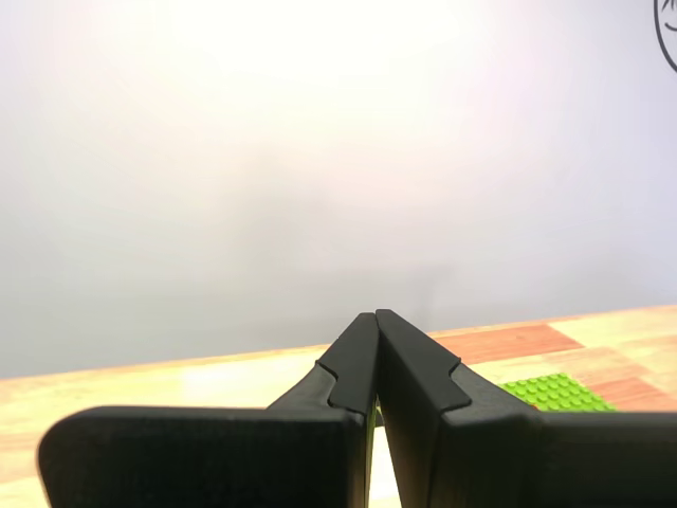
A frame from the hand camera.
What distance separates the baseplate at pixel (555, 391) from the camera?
47.8 cm.

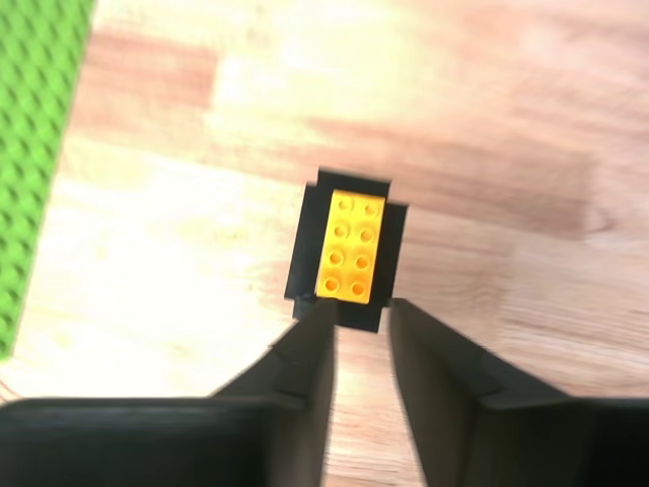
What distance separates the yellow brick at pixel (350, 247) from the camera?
24.9 cm.

